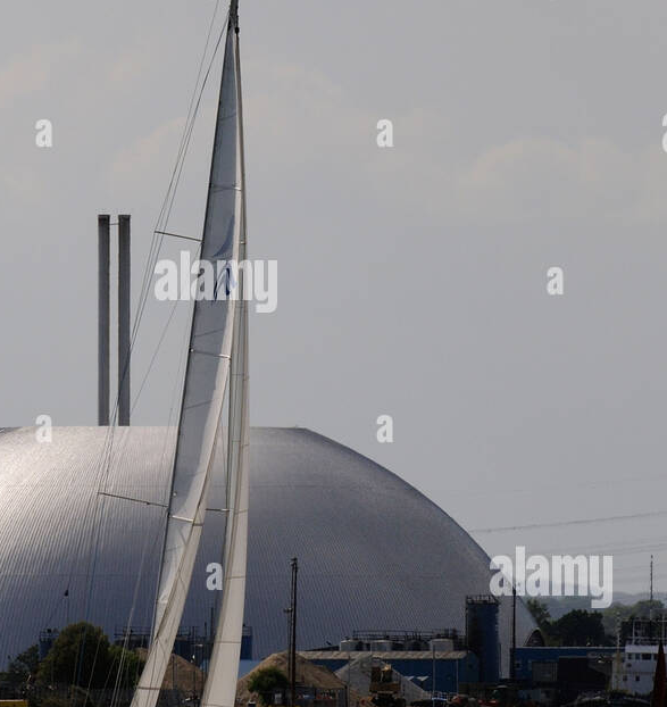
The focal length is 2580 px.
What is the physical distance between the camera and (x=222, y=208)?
167 ft

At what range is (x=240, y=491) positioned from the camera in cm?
5143

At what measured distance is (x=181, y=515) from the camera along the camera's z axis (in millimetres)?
49878

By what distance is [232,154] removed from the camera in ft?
167

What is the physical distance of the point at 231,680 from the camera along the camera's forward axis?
50.1 metres

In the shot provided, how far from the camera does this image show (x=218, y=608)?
51299mm

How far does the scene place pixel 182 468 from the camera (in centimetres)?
4965

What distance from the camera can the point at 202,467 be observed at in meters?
49.6
